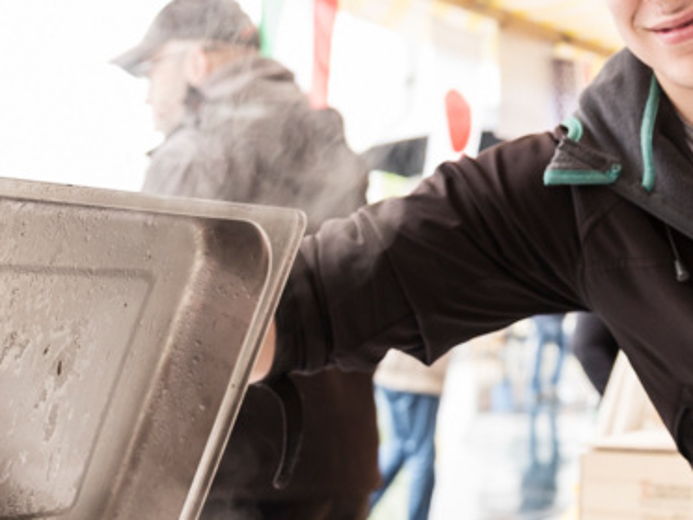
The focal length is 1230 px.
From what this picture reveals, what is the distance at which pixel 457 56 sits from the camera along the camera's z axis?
7.51 meters

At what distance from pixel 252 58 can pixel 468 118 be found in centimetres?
409

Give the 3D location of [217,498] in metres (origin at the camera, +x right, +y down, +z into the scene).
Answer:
(-0.33, 0.61, 3.10)

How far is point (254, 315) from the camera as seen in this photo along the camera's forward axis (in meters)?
1.67

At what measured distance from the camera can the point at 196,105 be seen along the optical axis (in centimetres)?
353

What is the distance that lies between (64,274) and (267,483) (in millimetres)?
1666

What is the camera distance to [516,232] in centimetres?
218

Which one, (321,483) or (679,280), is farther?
(321,483)

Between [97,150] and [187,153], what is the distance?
2.41 feet

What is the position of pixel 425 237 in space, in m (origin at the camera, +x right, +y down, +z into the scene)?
(0.14, -0.04, 2.14)

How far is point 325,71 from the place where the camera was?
21.6ft

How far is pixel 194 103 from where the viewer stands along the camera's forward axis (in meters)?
3.54

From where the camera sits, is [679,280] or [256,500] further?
[256,500]

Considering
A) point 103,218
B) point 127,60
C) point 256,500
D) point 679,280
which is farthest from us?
point 127,60

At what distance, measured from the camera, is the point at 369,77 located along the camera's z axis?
6974 mm

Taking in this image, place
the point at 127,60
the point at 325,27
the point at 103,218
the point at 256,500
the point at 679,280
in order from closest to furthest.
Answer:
the point at 103,218 → the point at 679,280 → the point at 256,500 → the point at 127,60 → the point at 325,27

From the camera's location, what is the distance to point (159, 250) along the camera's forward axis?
1.65 metres

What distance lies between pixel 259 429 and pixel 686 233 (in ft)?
4.45

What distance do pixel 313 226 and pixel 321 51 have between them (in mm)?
3368

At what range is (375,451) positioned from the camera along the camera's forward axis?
3489mm

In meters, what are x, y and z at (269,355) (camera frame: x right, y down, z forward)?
(-0.12, 0.15, 1.91)

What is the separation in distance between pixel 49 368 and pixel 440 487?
9.61 metres

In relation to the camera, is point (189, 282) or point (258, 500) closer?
point (189, 282)
